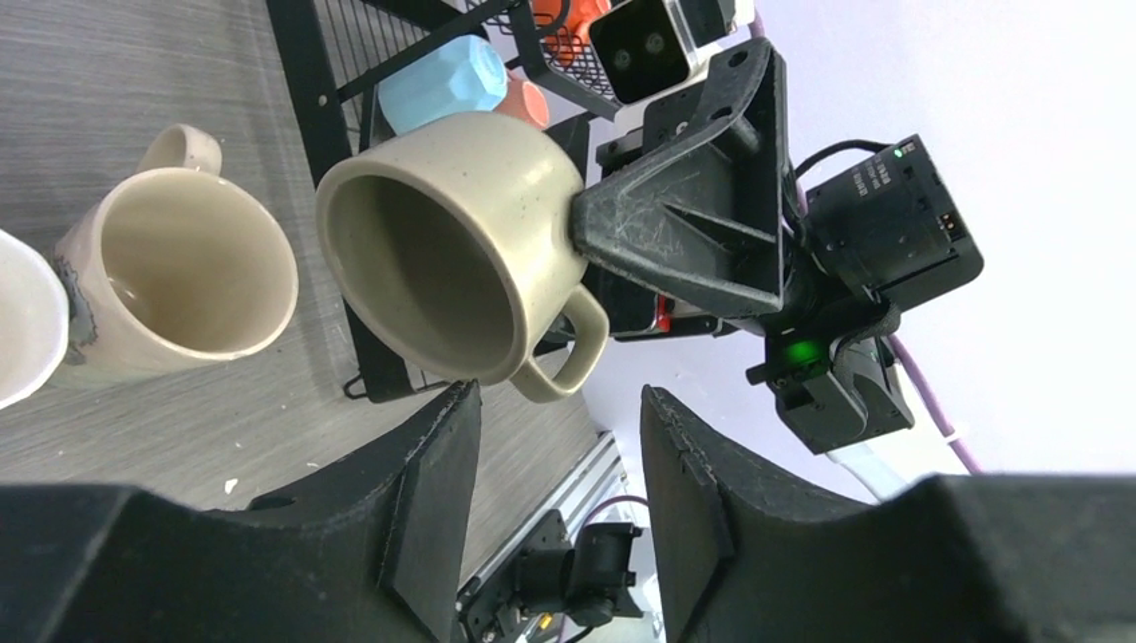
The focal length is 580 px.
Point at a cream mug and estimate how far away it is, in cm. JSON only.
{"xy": [456, 261], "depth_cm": 17.0}
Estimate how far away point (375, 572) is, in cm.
6.9
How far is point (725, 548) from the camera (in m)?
0.07
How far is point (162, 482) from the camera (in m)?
0.35
